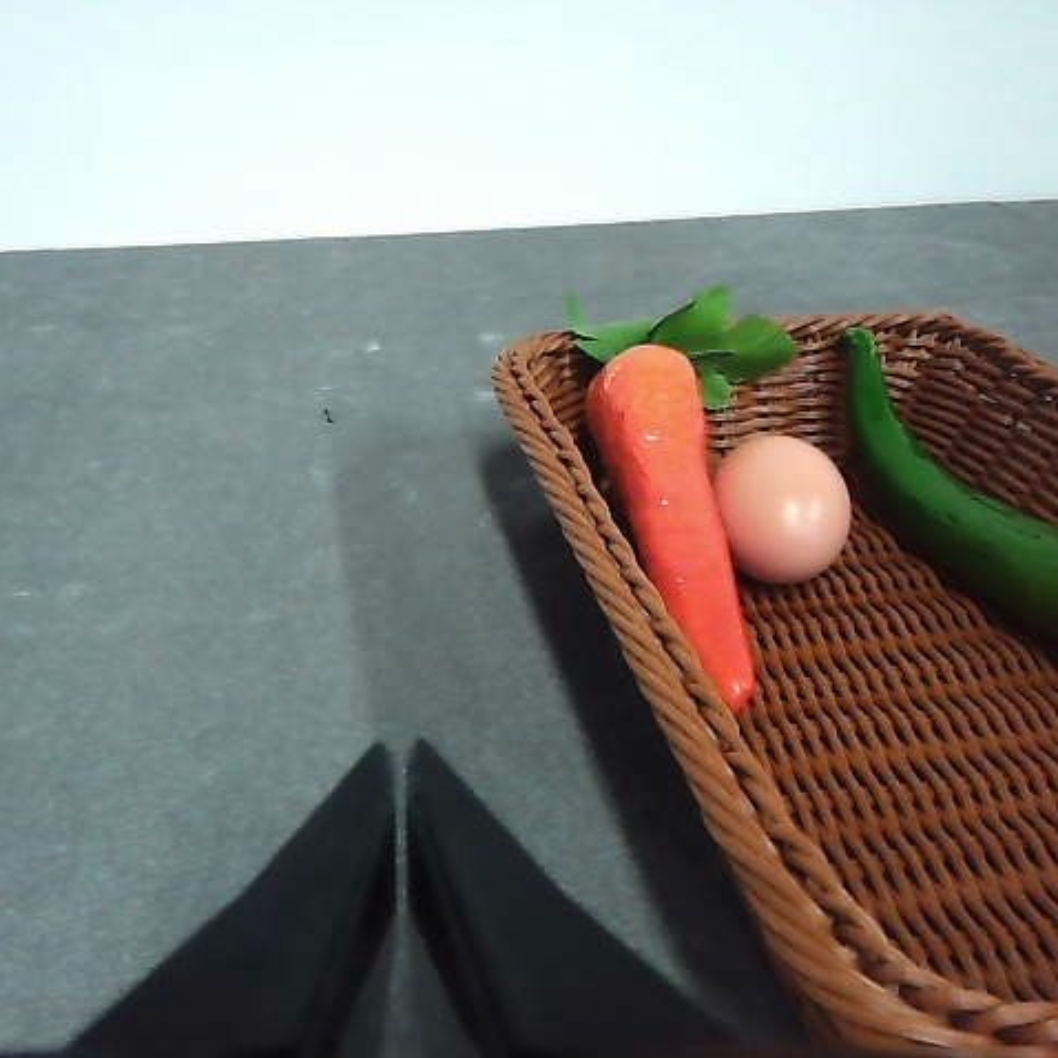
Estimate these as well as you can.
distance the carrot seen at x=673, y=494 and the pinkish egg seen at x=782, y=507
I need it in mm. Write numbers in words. Thirty-four millimetres
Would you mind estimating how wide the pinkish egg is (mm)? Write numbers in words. Forty-one millimetres
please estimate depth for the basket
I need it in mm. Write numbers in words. Two hundred seventy-five millimetres
